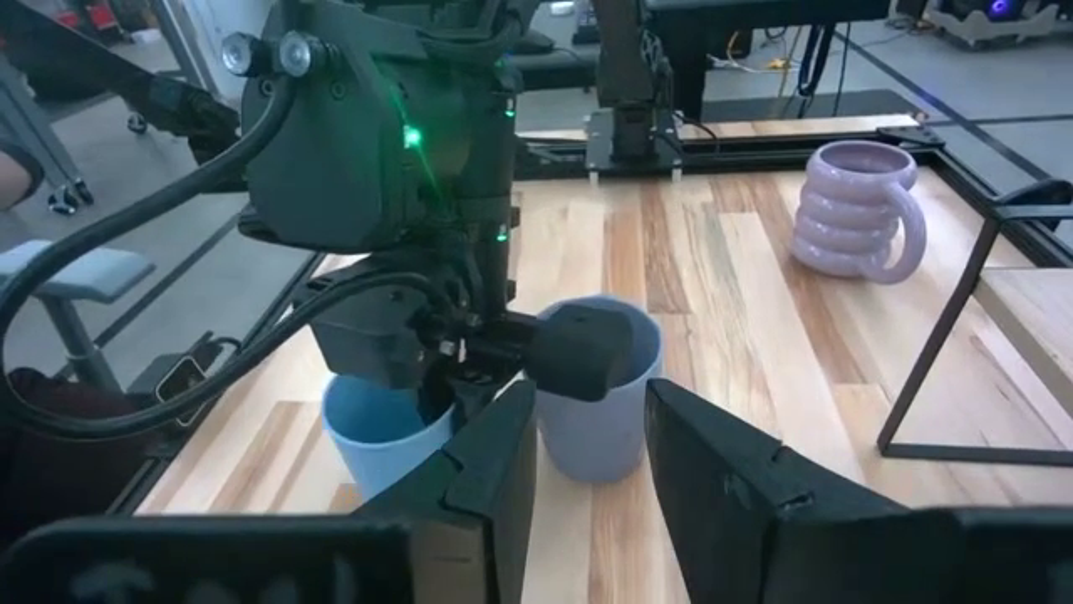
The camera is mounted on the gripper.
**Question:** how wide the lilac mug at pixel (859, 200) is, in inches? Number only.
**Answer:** 4.1

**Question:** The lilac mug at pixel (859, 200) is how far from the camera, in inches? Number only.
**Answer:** 18.1

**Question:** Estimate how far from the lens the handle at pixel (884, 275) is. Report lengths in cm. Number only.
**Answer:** 46.7

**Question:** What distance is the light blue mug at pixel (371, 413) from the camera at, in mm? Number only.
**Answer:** 355

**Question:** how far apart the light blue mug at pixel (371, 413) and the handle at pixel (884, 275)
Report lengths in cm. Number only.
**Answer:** 43.3

